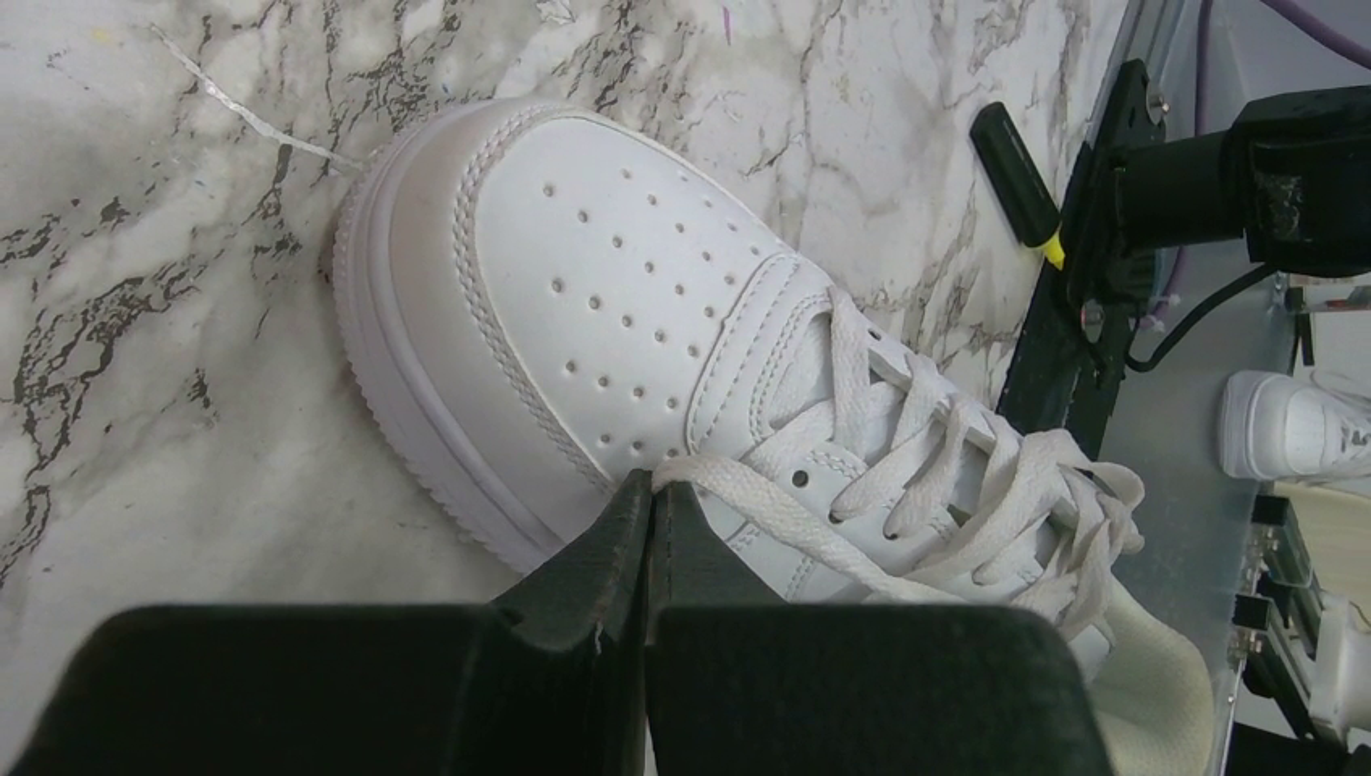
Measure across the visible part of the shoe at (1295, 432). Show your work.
True span ≈ 8.8 cm
Endpoints: (1294, 478), (1297, 380)
Span in the image = √((1297 - 1294)² + (478 - 380)²) = 98 px
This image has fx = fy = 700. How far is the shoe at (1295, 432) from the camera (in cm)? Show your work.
Distance = focal length · true span / span in the image = 700 · 8.8 / 98 = 62.9 cm
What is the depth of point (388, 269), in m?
0.135
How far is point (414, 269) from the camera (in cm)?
13.0
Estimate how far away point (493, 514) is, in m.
0.159
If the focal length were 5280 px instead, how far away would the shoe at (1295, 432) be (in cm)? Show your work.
Distance = focal length · true span / span in the image = 5280 · 8.8 / 98 = 474.1 cm
